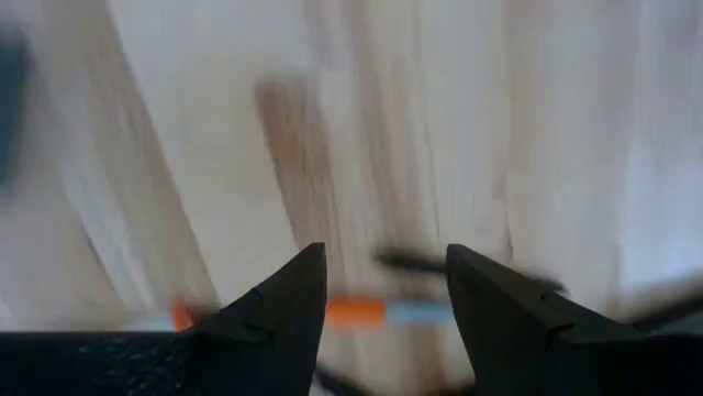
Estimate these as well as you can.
The camera sees pixel x=212, y=133 at a depth of 16.0 cm.
The range offset of pixel x=486, y=231 beyond pixel x=484, y=316 is 13.4 cm.
The Euclidean distance from pixel x=667, y=318 to pixel x=486, y=231 measures 18.2 cm.
Comparing how far pixel x=56, y=76 and pixel x=667, y=318 are from the camera, the nearer is pixel x=56, y=76.
In camera coordinates, pixel x=321, y=155 has a depth of 17.5 cm.
The camera sees pixel x=208, y=127 at a depth of 15.8 cm.
